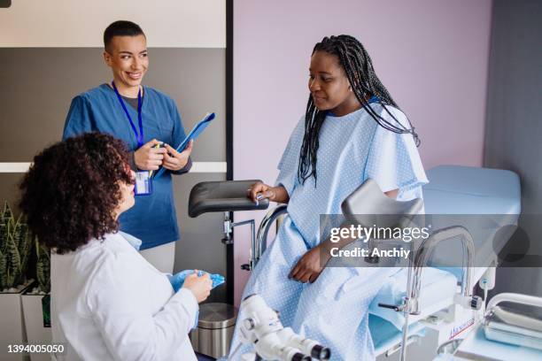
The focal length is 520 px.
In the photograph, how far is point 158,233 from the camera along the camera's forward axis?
91.1 inches

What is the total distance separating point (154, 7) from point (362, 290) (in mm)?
1848

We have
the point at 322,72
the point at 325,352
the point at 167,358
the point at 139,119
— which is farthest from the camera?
the point at 139,119

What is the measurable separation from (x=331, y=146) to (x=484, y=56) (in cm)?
139

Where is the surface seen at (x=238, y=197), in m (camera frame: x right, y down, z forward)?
(-0.11, 0.06, 1.81)

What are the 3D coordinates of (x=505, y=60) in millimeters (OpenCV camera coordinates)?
(1108, -568, 2479)

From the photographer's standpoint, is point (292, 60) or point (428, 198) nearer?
point (428, 198)

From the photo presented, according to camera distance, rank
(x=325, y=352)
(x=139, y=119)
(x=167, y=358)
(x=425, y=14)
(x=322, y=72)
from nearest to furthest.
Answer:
(x=325, y=352)
(x=167, y=358)
(x=322, y=72)
(x=139, y=119)
(x=425, y=14)

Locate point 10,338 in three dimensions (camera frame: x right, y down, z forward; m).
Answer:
(-1.26, 0.76, 2.53)

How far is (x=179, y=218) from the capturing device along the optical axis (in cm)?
282

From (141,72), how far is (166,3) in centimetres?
62

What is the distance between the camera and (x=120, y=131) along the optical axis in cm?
218

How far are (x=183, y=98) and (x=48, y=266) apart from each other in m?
1.06

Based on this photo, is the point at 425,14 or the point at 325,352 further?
the point at 425,14

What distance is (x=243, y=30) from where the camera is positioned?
2.72m

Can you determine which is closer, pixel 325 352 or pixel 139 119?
pixel 325 352

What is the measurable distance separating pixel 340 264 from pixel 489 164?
145cm

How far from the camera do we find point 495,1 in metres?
2.60

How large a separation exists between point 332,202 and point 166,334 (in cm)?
75

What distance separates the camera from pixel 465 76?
270 centimetres

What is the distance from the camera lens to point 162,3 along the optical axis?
2.66 metres

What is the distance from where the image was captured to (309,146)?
1.81 meters

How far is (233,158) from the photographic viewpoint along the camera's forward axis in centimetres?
279
